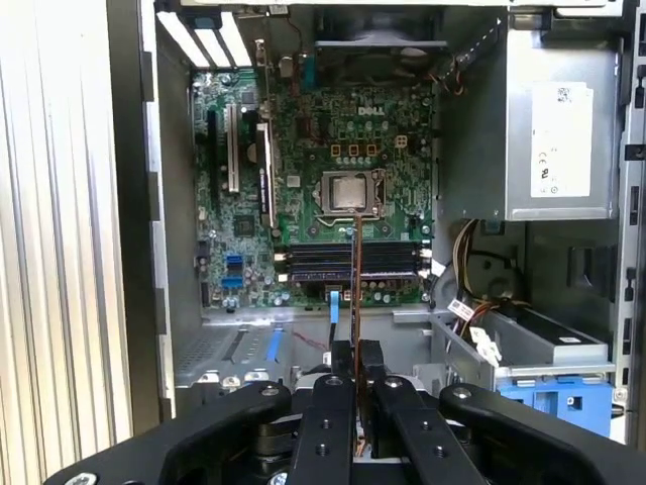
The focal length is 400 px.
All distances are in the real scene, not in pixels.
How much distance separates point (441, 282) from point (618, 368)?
18.3 cm

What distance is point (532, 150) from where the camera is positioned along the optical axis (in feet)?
0.91

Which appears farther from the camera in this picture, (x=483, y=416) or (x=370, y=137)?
(x=370, y=137)

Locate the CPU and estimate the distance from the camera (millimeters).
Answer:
[351, 190], 412 millimeters

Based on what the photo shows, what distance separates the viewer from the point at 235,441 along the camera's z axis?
0.10 metres

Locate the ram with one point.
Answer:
(357, 274)

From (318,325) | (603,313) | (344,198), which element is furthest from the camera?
(318,325)

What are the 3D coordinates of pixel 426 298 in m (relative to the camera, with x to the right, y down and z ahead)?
(0.111, 0.056, 0.430)

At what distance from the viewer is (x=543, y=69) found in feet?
0.89

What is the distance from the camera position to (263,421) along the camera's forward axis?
0.11 meters

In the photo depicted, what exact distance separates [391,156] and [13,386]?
0.48 m

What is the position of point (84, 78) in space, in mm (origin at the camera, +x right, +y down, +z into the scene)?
(-248, -175, 409)

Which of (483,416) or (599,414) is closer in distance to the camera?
(483,416)

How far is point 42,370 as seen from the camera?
437mm

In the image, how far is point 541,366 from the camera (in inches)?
11.28

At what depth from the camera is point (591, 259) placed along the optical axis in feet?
0.94

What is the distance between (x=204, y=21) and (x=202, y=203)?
181mm

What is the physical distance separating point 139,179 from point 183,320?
0.464ft

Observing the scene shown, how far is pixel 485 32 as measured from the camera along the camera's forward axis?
0.963 ft
